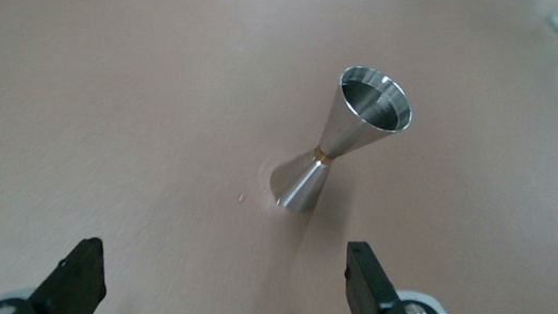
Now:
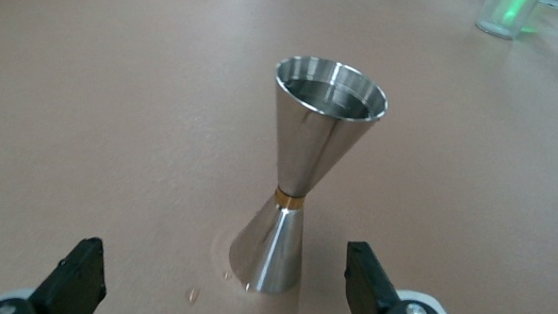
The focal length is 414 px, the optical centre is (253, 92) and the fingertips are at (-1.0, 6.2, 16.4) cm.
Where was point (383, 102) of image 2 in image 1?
[409, 119]
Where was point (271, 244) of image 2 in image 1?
[301, 180]
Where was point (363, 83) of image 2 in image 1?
[402, 100]
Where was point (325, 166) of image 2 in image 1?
[355, 146]
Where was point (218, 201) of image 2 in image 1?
[270, 137]
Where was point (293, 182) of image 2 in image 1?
[330, 148]
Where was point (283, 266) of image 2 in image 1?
[306, 196]
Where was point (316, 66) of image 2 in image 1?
[371, 75]
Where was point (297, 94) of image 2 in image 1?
[349, 92]
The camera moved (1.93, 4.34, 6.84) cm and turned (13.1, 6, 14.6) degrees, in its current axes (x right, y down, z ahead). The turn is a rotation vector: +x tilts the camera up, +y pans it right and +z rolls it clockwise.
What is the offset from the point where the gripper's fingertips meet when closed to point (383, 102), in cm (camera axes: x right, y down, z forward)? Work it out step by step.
Same point in image 1: (409, 119)
Lens distortion: small
Corrected for the turn = (409, 119) rotated by (-13.1, -6, -14.6) degrees = (379, 178)
Parallax in y = 178 - 102 = 76 px
Pixels from centre = 178 - 92 = 86 px
Depth = (focal length · move down - pixels from centre · move ahead) / parallax = (414 · 4.34 - 86 · 6.84) / 76 = (1796.76 - 588.24) / 76 = 1208.52 / 76 = 15.9 cm
Right of the camera = (x - centre x) · depth / focal length = (383 - 253) · 15.9 / 414 = 5.0 cm
Down from the camera = (y - centre y) · depth / focal length = (102 - 92) · 15.9 / 414 = 0.4 cm
From the fingertips = (right, down, depth) - fingertips = (5.0, 0.4, 15.9) - (-1.0, 6.2, 16.4) = (6.0, -5.8, -0.5) cm
Between the fingers? no
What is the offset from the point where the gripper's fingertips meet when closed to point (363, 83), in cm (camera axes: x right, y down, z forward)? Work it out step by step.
Same point in image 1: (402, 100)
Lens distortion: small
Corrected for the turn = (402, 100) rotated by (-13.1, -6, -14.6) degrees = (367, 161)
Parallax in y = 161 - 83 = 78 px
Pixels from centre = 161 - 92 = 69 px
Depth = (focal length · move down - pixels from centre · move ahead) / parallax = (414 · 4.34 - 69 · 6.84) / 78 = (1796.76 - 471.96) / 78 = 1324.8 / 78 = 17.0 cm
Right of the camera = (x - centre x) · depth / focal length = (363 - 253) · 17.0 / 414 = 4.5 cm
Down from the camera = (y - centre y) · depth / focal length = (83 - 92) · 17.0 / 414 = -0.4 cm
From the fingertips = (right, down, depth) - fingertips = (4.5, -0.4, 17.0) - (-1.0, 6.2, 16.4) = (5.5, -6.6, 0.6) cm
Between the fingers? no
